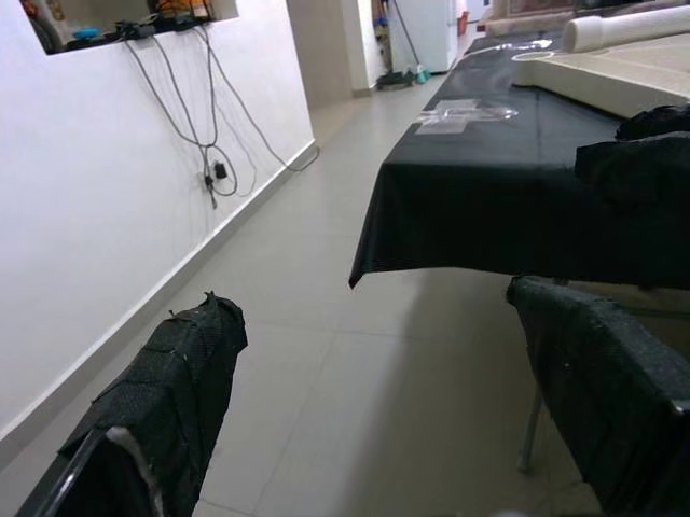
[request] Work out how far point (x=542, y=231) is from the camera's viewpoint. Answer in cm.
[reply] 38 centimeters
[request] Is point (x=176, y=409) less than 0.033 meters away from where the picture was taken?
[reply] Nope
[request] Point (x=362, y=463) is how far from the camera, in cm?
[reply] 91 centimeters
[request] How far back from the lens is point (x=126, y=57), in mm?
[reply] 1328 millimeters
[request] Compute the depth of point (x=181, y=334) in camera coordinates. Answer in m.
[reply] 0.08 meters
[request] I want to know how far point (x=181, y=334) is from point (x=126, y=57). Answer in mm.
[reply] 1540 millimeters
